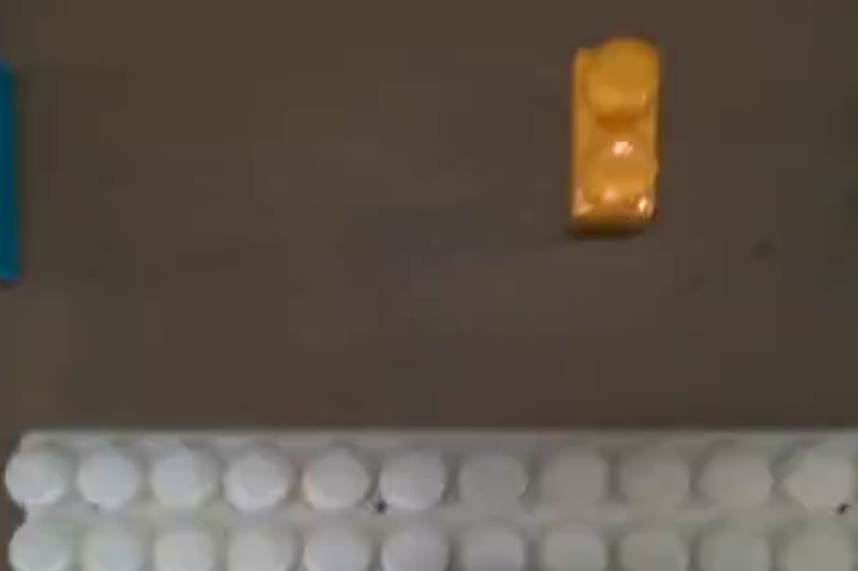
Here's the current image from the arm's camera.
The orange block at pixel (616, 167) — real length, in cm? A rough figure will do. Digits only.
7

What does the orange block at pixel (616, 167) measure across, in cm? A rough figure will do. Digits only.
3

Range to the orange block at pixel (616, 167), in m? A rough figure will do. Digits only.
0.27

